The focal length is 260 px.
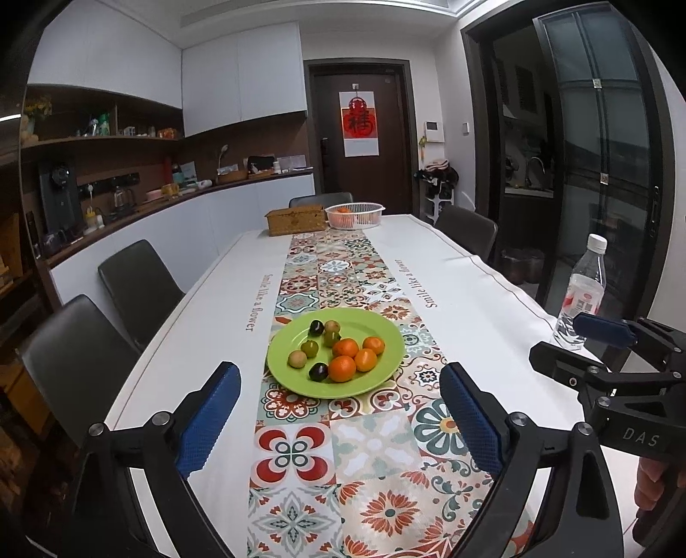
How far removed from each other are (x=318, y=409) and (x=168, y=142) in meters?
2.26

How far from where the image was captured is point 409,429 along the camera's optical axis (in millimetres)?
288

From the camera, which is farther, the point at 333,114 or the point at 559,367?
the point at 333,114

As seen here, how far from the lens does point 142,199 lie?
1471 millimetres

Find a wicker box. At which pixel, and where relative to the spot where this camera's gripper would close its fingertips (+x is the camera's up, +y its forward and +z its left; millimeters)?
(294, 219), offset (349, 981, 197)

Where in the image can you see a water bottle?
(583, 292)

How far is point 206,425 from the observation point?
8.0cm

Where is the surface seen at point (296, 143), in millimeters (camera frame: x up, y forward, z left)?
(1277, 2004, 376)

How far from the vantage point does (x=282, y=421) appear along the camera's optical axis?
1.035 ft

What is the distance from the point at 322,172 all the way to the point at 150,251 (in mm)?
1726

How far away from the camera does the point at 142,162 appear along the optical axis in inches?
56.42

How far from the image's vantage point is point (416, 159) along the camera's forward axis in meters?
2.18

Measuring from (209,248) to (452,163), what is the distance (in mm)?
2221

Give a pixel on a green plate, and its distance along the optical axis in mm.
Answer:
(372,322), 473 mm

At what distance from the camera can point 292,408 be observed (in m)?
0.34

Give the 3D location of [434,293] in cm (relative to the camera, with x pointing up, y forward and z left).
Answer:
(-0.5, 57.5, -21.5)

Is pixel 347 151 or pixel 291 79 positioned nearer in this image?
pixel 291 79

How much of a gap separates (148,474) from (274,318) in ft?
1.67

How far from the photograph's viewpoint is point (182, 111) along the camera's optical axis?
58.42 inches

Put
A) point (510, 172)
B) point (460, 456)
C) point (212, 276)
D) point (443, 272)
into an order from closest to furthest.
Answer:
point (460, 456)
point (443, 272)
point (212, 276)
point (510, 172)
